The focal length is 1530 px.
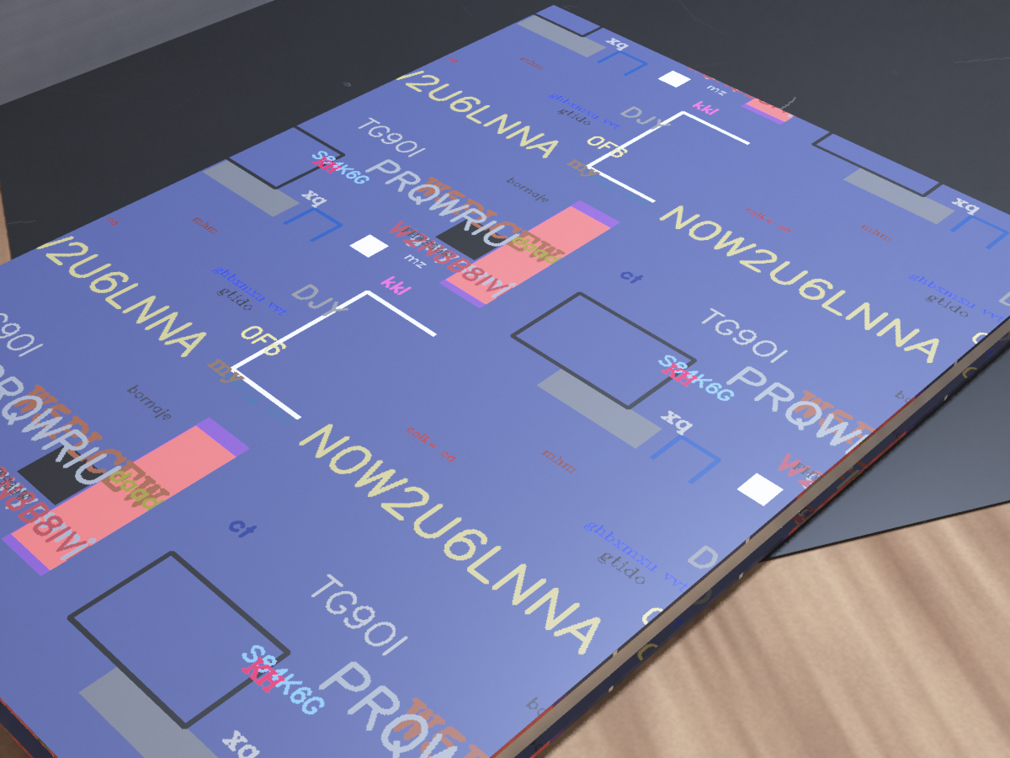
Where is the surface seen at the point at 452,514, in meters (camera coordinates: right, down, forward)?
(-0.008, 0.021, 0.234)

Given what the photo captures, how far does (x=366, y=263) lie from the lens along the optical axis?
28.3 cm

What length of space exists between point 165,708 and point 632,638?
6.5 cm

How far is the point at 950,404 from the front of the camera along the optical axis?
271 millimetres

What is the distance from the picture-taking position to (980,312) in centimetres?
27.6

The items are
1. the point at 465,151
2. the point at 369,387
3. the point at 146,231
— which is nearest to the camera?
the point at 369,387

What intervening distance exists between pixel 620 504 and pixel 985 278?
0.308ft

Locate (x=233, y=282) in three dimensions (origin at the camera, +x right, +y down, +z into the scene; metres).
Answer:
(-0.049, -0.017, 0.277)

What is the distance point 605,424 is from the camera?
25.0 centimetres

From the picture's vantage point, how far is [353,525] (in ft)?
0.760

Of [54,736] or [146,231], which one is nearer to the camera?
[54,736]

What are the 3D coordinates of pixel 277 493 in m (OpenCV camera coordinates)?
(-0.035, 0.018, 0.236)

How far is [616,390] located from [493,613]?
0.054 meters

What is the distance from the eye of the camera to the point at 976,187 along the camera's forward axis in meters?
0.324

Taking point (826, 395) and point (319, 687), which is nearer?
point (319, 687)

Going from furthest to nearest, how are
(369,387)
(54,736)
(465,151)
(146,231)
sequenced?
(465,151), (146,231), (369,387), (54,736)

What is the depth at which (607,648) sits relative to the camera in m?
0.215

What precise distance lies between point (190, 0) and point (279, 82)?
0.112ft

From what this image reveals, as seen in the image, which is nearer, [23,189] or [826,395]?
[826,395]

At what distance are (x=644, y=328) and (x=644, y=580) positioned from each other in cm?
6.0

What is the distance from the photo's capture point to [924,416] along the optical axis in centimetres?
26.7

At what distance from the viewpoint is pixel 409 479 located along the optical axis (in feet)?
0.786
